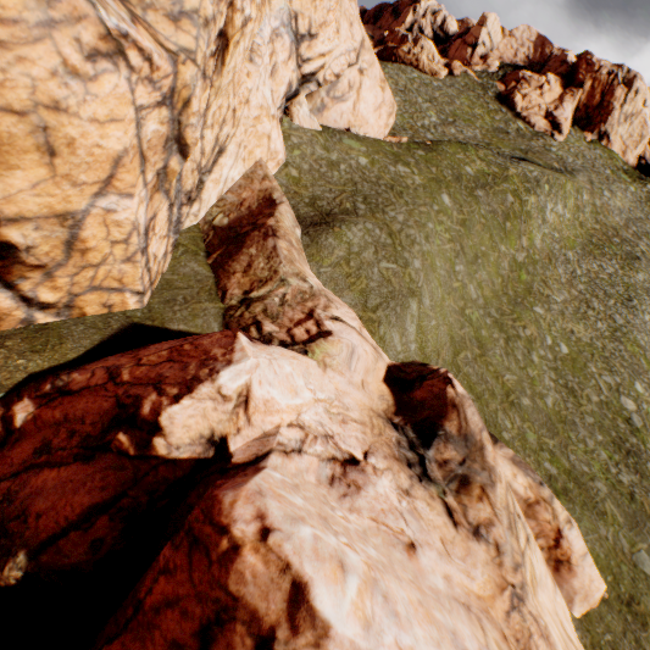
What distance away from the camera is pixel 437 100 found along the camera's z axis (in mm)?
54572

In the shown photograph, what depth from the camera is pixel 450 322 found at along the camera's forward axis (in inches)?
932

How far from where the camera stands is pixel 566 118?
59.7 meters

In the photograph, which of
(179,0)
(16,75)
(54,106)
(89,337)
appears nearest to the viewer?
(16,75)

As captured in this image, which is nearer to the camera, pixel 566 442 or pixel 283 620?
pixel 283 620

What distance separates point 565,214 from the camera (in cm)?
4214

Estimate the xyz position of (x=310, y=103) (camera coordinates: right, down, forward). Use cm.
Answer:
(-106, -1607, 2777)

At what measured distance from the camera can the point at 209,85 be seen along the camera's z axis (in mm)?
12397

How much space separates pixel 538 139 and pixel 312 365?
2470 inches

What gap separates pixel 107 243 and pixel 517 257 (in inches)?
1226

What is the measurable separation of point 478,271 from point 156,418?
25400mm

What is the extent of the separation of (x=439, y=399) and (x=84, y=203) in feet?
46.9

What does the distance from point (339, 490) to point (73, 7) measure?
12.8 m

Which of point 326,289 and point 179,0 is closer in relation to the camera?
point 179,0

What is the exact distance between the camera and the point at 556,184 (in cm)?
4124

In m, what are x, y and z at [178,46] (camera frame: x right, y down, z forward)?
(-4.02, -7.66, 10.53)

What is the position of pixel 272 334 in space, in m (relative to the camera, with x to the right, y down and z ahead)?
(-2.03, 0.36, 15.16)

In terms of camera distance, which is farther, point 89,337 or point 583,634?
point 583,634

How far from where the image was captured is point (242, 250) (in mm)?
17435

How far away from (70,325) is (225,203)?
965 cm

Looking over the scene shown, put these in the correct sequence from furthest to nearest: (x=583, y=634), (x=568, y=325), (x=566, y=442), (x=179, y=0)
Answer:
(x=568, y=325) → (x=566, y=442) → (x=583, y=634) → (x=179, y=0)

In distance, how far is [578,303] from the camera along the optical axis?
115 feet

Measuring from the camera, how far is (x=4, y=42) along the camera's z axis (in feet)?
24.3
